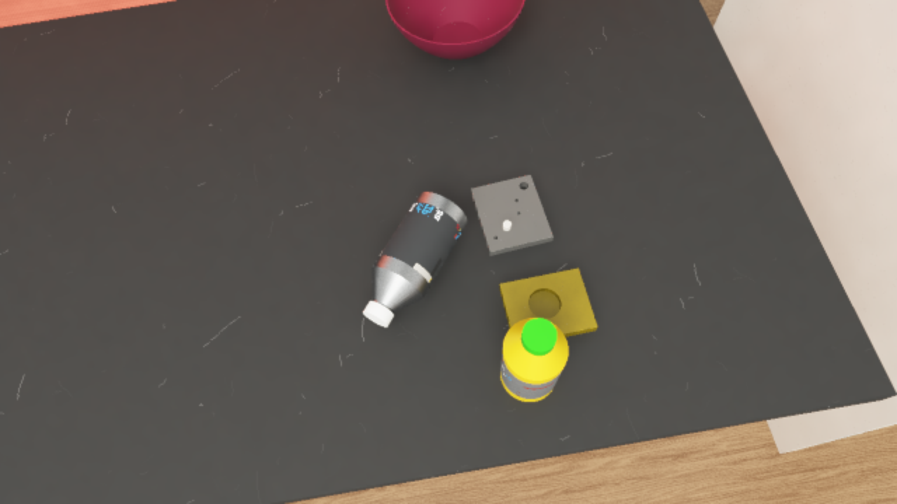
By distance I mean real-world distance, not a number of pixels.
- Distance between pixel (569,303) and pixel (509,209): 13.5 cm
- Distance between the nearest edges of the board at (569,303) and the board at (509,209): 4.2 cm
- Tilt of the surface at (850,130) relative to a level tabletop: 90 deg
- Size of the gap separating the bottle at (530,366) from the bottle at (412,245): 10.4 cm
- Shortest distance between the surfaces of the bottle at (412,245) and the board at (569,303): 6.5 cm
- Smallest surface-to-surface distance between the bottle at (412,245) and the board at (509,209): 2.2 cm
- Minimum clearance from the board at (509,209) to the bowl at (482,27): 17.2 cm
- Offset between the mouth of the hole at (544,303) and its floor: 0.9 cm
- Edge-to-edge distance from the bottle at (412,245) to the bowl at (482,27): 19.8 cm
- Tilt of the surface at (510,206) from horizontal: 2 deg
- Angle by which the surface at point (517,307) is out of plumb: 90 deg
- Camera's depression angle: 64 deg
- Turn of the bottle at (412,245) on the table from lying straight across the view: 62 deg
